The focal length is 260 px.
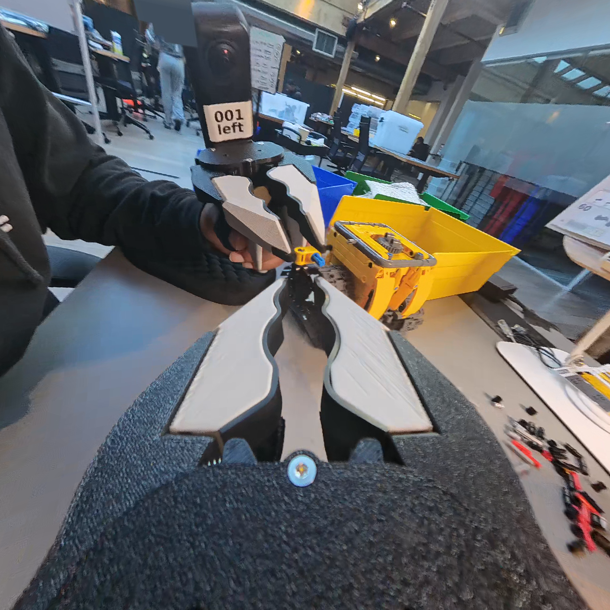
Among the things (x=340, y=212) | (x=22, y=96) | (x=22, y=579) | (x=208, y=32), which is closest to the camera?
(x=22, y=579)

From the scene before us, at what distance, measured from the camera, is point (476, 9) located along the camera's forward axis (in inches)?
162.94

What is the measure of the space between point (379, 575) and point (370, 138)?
4.734 metres

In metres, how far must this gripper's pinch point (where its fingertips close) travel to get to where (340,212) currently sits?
0.367

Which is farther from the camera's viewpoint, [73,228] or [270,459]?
[73,228]

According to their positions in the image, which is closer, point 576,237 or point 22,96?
point 22,96

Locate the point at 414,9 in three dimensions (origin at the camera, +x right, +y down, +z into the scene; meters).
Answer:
(1.998, -5.402, 4.672)

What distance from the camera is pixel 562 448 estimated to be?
26.4 centimetres

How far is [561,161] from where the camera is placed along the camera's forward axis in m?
3.447

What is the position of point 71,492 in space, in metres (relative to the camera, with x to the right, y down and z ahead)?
(-0.133, 0.107, 0.147)

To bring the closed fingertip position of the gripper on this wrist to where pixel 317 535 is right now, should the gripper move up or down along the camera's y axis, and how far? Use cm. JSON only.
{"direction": "down", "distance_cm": 5.3}

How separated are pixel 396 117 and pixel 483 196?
2.300 m

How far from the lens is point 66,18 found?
5.838 feet

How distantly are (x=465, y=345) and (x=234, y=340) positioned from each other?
0.384 m

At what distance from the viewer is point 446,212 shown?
64.2 cm

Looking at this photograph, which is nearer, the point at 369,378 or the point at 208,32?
the point at 369,378

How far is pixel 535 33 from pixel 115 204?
20.993ft

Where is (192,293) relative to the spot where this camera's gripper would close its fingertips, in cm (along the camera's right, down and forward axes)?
(-13.4, 0.0, 15.3)

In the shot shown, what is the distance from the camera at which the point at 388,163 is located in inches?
137.87

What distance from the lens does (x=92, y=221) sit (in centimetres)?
31.5

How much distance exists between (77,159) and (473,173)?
6091 mm

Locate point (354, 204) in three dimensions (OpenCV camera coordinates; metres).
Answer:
(0.093, -0.190, 0.484)

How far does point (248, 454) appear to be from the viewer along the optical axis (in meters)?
0.057

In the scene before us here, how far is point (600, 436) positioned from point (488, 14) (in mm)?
6760

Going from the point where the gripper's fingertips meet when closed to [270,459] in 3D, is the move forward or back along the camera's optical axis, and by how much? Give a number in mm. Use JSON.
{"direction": "forward", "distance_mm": 33}

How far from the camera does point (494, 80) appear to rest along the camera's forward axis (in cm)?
450.8

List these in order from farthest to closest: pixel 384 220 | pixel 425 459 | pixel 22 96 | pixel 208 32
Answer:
pixel 384 220 > pixel 22 96 > pixel 208 32 > pixel 425 459
